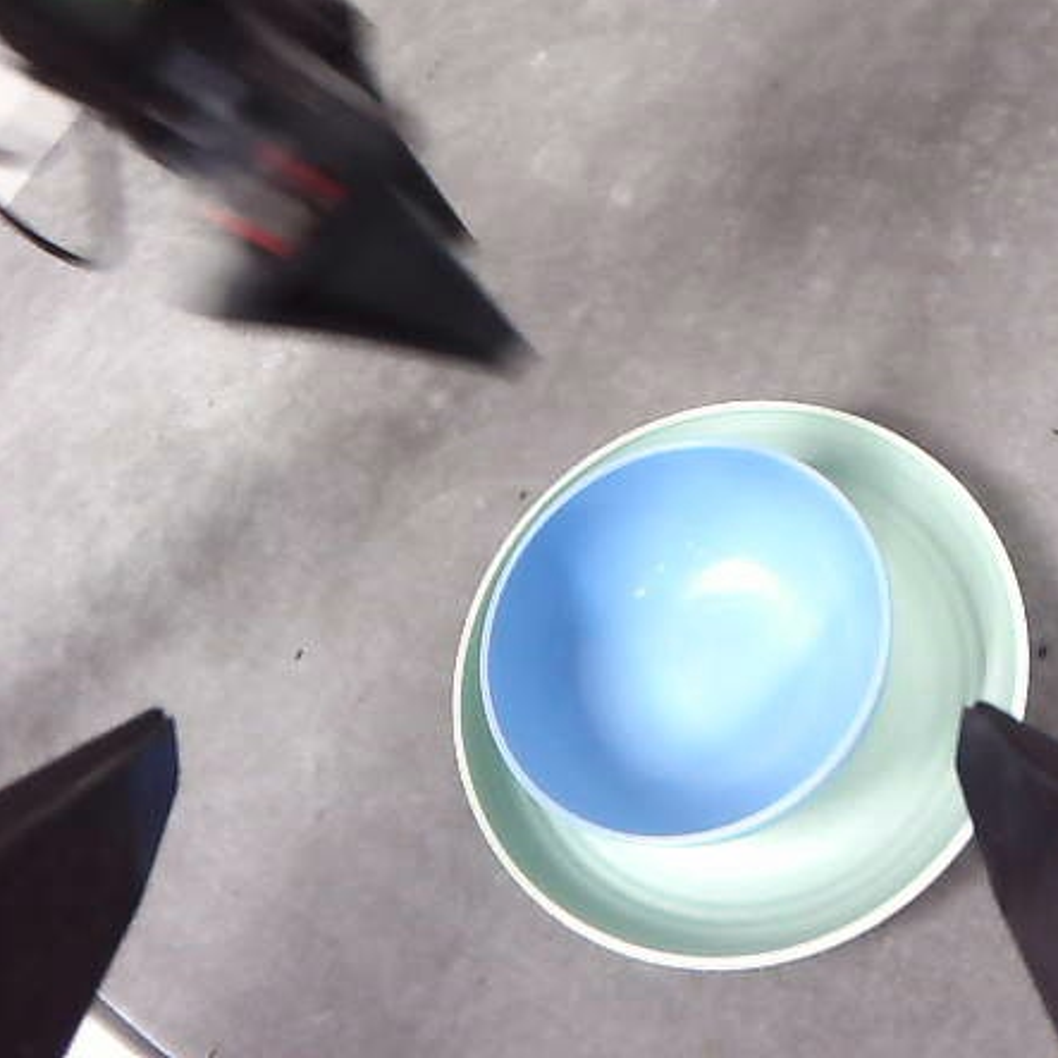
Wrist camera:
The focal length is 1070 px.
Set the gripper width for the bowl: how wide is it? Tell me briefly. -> 131 mm wide.
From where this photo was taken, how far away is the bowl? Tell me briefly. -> Somewhere near 393 mm.
